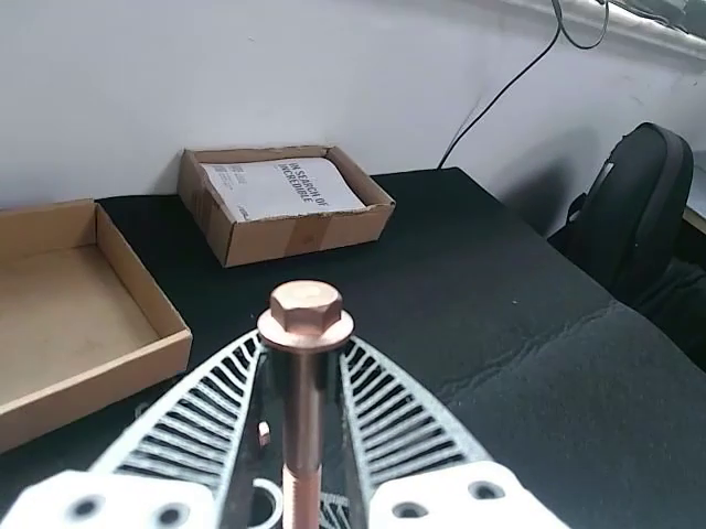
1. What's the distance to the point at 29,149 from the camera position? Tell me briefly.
About 388 millimetres.
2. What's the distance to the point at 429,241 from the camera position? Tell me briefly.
About 571 millimetres.
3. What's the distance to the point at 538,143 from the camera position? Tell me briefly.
About 819 millimetres.
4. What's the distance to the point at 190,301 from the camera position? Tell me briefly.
About 385 millimetres.
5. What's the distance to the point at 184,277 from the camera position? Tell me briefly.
About 402 millimetres.
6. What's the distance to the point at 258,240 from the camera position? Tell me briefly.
About 424 millimetres.
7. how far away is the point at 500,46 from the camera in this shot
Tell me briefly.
Somewhere near 615 millimetres.
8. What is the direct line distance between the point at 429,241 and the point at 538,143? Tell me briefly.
roughly 372 millimetres
